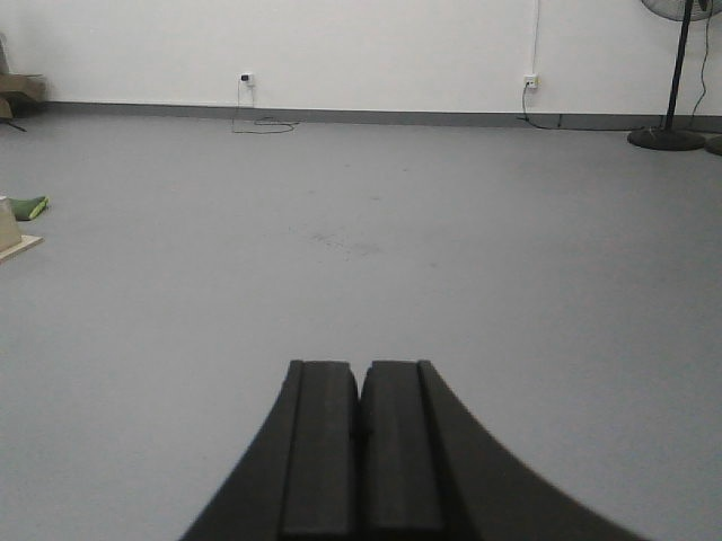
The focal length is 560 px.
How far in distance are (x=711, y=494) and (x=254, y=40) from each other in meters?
3.804

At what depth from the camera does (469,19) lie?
3.503 meters

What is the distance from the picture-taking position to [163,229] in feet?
8.065

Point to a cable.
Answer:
[265,133]

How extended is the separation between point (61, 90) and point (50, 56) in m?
0.275

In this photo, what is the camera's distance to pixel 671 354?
150.5 cm

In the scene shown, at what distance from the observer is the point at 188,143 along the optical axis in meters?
3.754

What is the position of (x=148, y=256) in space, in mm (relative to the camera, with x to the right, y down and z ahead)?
(-833, 29, 2220)

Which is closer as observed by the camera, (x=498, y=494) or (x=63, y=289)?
(x=498, y=494)

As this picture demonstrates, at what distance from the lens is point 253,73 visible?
4134mm

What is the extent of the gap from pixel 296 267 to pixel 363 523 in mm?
1975

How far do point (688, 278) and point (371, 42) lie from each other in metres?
2.617

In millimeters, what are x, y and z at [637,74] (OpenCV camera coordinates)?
(1646, -1030, 3331)

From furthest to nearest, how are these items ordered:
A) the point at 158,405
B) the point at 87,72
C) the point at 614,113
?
the point at 87,72
the point at 614,113
the point at 158,405

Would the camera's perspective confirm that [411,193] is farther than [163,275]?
Yes

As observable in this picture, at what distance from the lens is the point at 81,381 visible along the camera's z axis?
152.6 centimetres

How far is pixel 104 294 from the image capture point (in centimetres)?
195.9

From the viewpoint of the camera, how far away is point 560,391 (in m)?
1.397
